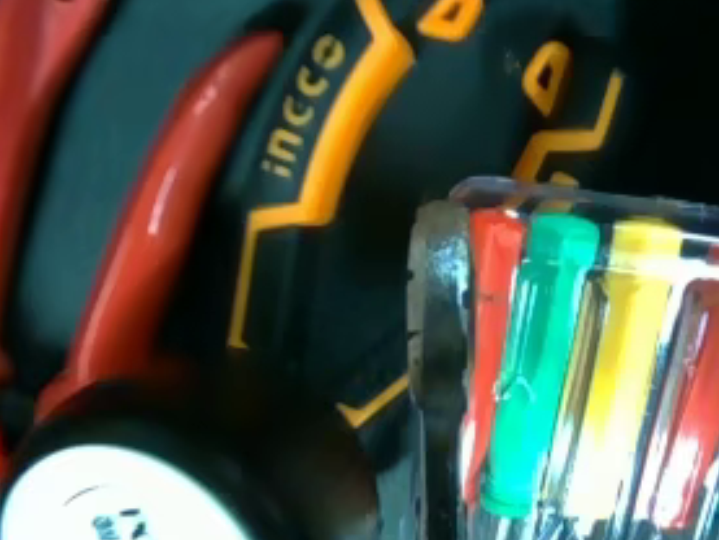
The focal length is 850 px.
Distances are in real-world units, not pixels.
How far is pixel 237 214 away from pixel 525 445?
6.6cm

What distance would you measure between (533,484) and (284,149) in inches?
2.76

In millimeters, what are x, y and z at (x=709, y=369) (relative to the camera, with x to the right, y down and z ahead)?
(56, 16, 129)

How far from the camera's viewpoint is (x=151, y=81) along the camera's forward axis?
0.17 meters

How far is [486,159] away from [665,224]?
0.133ft

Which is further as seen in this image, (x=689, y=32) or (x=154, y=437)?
(x=689, y=32)

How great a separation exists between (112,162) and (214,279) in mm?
31

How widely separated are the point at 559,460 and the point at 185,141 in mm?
84

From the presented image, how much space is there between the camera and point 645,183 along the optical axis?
0.489 ft

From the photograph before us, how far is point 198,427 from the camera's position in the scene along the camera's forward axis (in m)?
0.12

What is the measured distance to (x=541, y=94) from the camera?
14.5cm

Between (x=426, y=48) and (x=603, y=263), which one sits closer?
(x=603, y=263)

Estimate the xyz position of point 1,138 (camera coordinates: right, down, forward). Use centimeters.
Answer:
(-6.3, -2.3, 16.0)

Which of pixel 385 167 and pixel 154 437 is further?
pixel 385 167

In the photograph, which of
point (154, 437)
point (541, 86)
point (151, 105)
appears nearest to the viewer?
point (154, 437)

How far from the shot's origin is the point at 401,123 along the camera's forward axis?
0.512ft

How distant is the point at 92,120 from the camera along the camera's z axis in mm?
169

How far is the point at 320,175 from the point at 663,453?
74mm

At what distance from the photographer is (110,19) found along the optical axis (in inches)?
6.53

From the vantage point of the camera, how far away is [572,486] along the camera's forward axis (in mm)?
137

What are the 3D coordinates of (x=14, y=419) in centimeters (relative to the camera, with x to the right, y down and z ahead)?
(-6.6, 2.9, 16.7)

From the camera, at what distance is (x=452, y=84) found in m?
0.15

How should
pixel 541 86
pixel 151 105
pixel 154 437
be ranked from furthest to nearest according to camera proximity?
pixel 151 105 > pixel 541 86 > pixel 154 437
